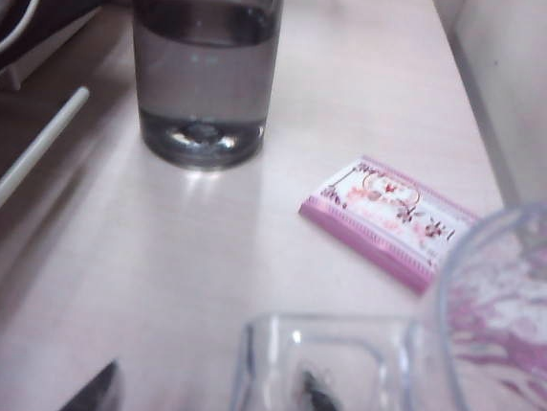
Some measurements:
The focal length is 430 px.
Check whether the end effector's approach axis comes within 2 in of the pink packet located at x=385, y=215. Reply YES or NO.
NO
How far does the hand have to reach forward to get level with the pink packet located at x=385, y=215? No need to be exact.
Around 5 in
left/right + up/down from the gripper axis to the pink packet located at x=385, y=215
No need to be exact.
3 in to the right, 1 in down
